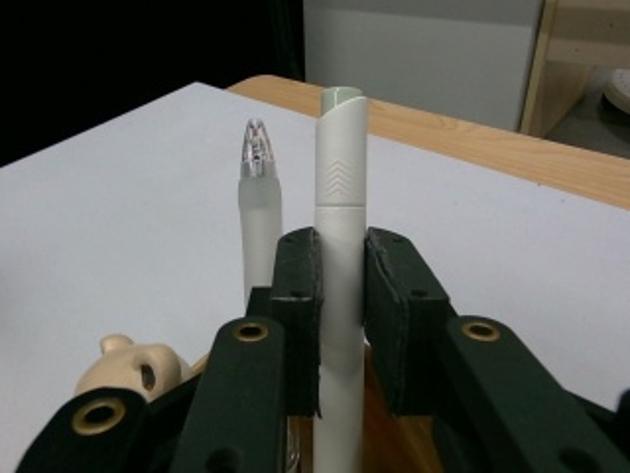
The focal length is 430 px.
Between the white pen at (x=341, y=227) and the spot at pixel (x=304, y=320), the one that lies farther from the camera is the white pen at (x=341, y=227).
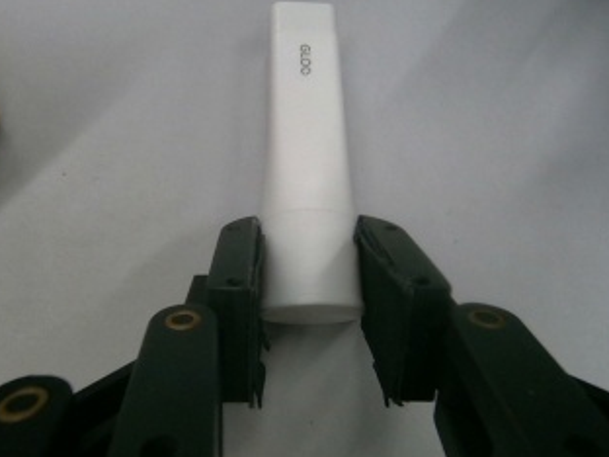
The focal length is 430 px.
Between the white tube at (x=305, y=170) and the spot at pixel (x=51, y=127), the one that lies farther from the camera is the spot at pixel (x=51, y=127).
